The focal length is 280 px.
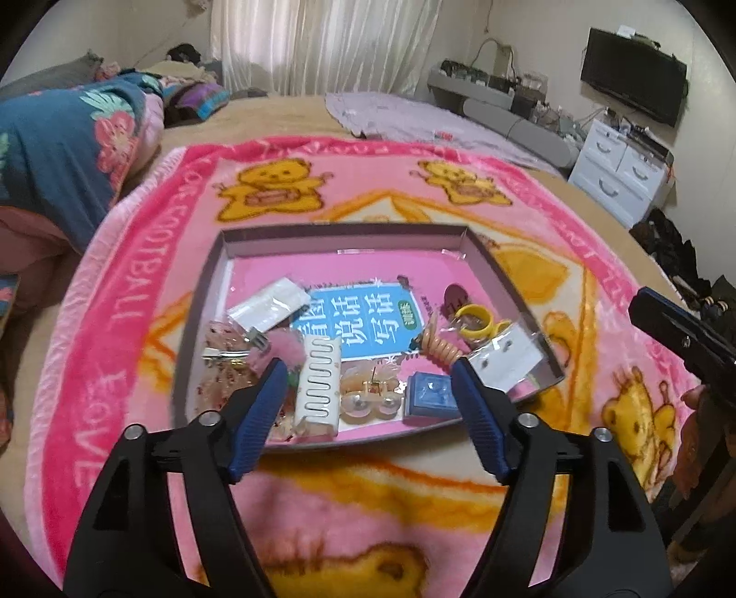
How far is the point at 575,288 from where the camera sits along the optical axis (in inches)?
13.54

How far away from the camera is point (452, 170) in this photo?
587 millimetres

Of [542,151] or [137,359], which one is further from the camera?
[542,151]

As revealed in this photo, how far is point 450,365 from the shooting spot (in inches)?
8.83

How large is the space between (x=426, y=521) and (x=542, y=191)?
760 mm

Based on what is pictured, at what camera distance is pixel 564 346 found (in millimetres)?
266

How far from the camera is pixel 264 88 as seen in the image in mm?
1895

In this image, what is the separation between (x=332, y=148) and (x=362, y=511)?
63.9cm

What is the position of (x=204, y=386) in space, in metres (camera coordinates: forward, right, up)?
(0.168, -0.114, -0.065)

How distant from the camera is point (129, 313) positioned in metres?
0.23

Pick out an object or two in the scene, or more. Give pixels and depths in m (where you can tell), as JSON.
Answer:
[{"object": "white comb", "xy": [320, 391], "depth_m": 0.169}, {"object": "blanket", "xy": [138, 285], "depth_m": 0.254}, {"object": "yellow ring", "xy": [474, 318]}, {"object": "fluffy pink pompom", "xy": [288, 345], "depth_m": 0.173}, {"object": "blue panel", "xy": [368, 322], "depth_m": 0.256}, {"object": "small blue box", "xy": [433, 396], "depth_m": 0.187}]

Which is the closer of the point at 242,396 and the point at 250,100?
the point at 242,396

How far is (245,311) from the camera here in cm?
22.5

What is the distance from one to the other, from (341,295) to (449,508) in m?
0.21

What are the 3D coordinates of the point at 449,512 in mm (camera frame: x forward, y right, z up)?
(145, 56, -150)

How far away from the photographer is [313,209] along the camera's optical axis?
15.14 inches

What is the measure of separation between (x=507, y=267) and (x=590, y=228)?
1.320 ft

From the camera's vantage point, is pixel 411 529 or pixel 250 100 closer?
pixel 411 529
